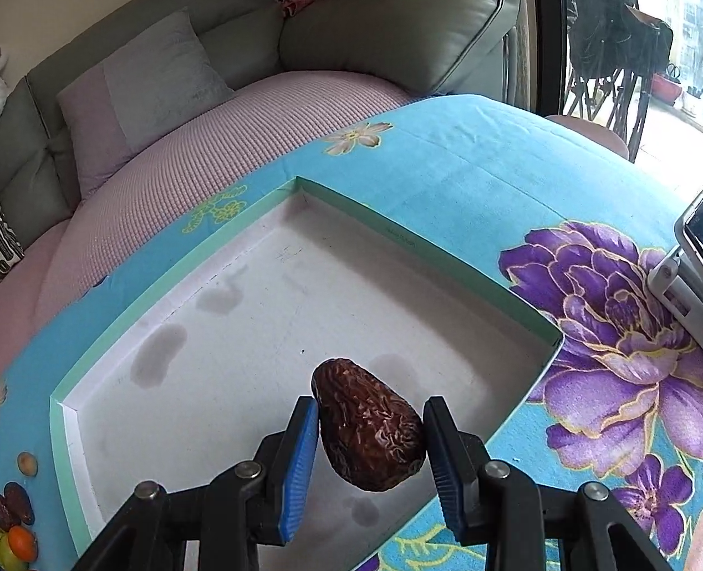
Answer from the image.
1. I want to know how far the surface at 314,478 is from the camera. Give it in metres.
0.146 m
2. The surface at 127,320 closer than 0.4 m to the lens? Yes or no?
Yes
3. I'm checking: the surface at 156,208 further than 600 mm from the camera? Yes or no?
No
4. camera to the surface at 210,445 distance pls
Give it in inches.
6.6 in
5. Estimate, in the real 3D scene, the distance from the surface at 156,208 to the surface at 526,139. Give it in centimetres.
44.6 cm
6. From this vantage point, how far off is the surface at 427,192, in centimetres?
26.2 cm
